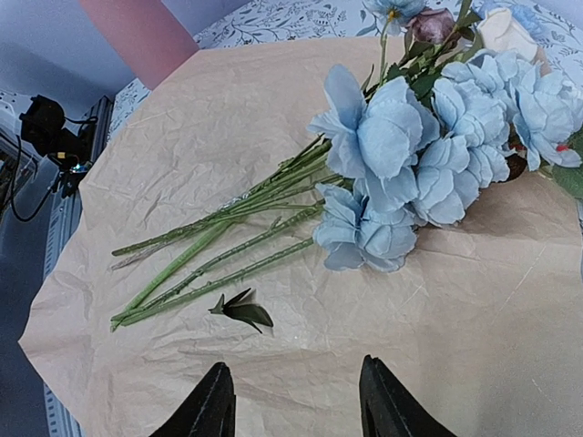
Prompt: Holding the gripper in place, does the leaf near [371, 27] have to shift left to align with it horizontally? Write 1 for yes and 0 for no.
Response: 1

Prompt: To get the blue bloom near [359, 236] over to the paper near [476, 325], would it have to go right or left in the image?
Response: right

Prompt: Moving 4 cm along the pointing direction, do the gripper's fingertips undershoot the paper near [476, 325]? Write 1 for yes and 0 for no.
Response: 1

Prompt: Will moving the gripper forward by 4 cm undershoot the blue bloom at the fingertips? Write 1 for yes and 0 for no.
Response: 1

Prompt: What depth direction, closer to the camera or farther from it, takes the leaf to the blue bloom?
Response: closer

